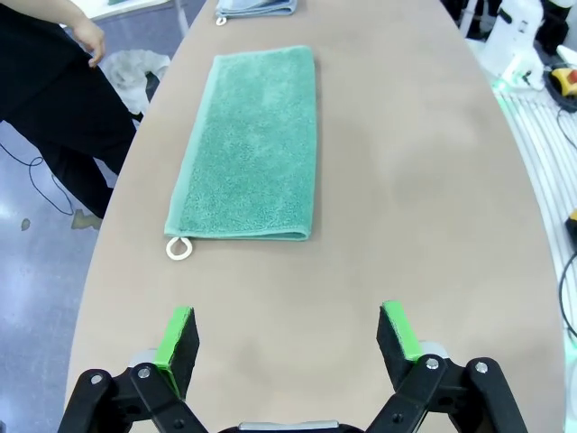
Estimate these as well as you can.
Give me the depth of the green towel at x=245, y=187.
About 15.7 inches
How broad is the green towel at x=245, y=187?
About 7.0 inches
